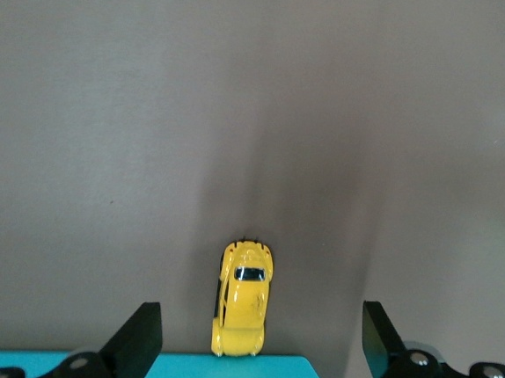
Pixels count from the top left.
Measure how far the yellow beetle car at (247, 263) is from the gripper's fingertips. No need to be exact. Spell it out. Thirteen centimetres
